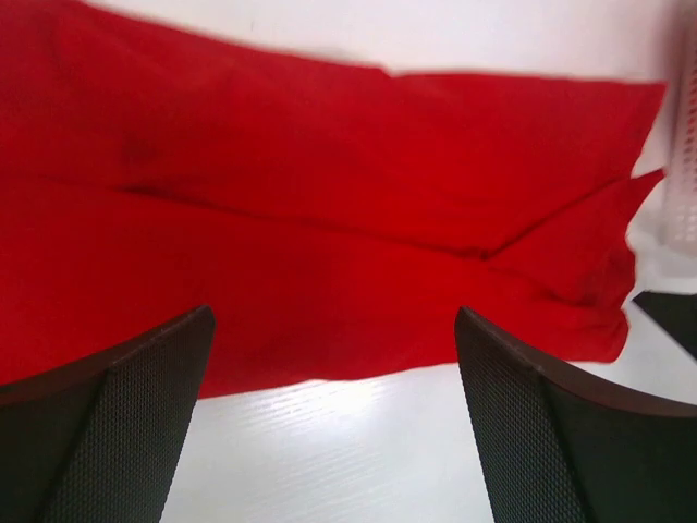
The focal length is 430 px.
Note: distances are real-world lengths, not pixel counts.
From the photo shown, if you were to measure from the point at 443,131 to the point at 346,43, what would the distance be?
0.295 ft

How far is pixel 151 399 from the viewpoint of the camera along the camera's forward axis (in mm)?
103

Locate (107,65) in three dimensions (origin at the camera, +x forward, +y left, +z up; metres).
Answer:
(0.187, 0.107, 0.088)

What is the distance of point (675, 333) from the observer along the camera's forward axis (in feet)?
1.004

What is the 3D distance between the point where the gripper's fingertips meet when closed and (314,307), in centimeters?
12.2

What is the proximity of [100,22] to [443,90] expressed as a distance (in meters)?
0.211

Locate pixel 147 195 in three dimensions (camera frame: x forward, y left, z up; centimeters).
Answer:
(21.4, 10.1, 3.5)

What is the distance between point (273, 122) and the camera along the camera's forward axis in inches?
9.36

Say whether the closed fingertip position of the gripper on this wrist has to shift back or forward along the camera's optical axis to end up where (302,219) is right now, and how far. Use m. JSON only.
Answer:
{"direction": "forward", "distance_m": 0.110}

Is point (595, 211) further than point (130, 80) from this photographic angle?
Yes

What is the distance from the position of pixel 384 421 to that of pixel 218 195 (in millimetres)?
198

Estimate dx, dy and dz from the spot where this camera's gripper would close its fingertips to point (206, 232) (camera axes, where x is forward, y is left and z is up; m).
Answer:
(0.083, 0.071, 0.035)

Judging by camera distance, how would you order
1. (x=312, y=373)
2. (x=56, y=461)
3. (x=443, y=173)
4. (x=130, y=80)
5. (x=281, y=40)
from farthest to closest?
1. (x=443, y=173)
2. (x=312, y=373)
3. (x=281, y=40)
4. (x=130, y=80)
5. (x=56, y=461)

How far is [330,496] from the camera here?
0.975 feet

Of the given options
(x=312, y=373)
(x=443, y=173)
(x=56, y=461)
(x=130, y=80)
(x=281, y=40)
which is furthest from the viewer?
(x=443, y=173)

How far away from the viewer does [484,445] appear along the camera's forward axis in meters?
0.116

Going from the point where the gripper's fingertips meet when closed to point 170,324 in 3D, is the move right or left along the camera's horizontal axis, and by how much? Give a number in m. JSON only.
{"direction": "left", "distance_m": 0.046}

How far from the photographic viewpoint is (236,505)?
0.861 ft

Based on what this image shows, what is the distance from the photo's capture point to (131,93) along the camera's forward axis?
0.194 meters

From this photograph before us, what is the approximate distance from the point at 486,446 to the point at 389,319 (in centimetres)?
18.9

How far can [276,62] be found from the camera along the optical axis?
0.777 feet

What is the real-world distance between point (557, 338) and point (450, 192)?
184 millimetres

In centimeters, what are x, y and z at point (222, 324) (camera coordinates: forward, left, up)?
(24.1, 7.1, -3.3)

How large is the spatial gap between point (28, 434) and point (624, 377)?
1.861ft

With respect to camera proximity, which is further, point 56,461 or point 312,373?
point 312,373

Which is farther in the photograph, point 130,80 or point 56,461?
point 130,80

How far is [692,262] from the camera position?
1.769 ft
